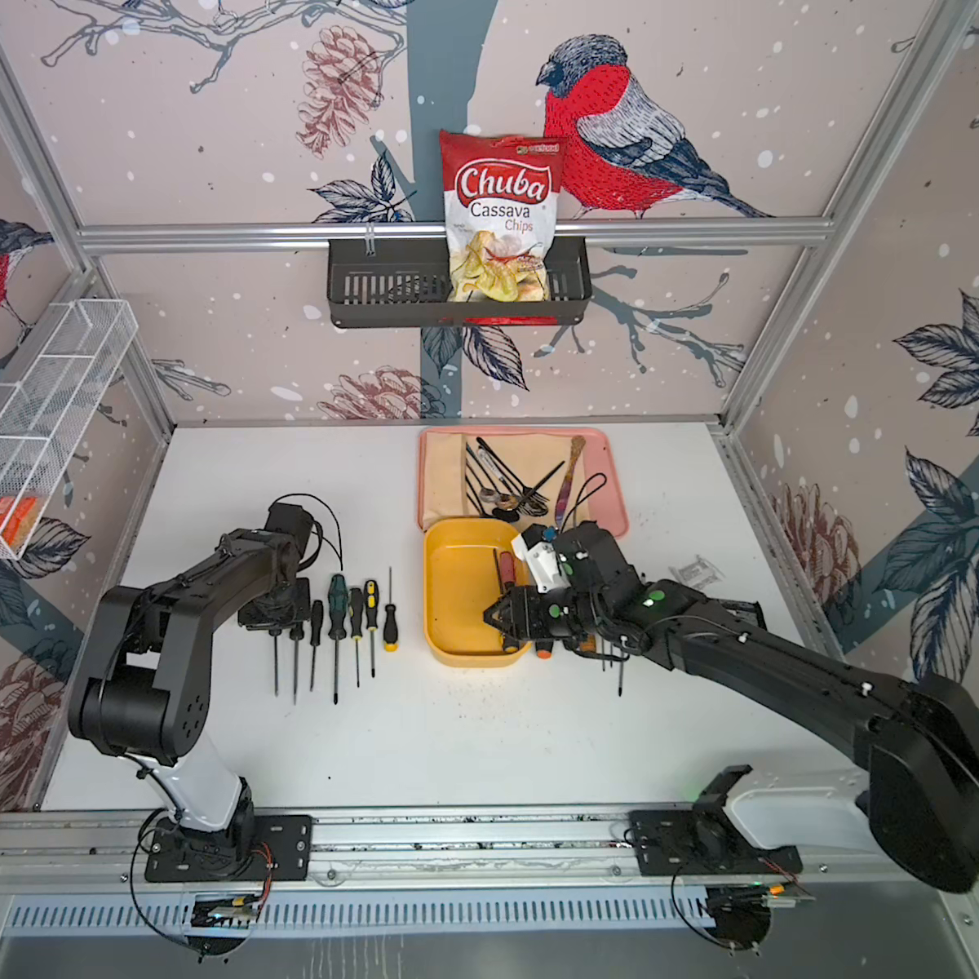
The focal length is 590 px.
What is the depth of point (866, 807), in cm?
44.6
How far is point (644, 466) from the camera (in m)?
1.16
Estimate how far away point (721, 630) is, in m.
0.55
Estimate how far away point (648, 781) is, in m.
0.80
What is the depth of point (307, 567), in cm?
84.6
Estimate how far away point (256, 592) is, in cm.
65.2
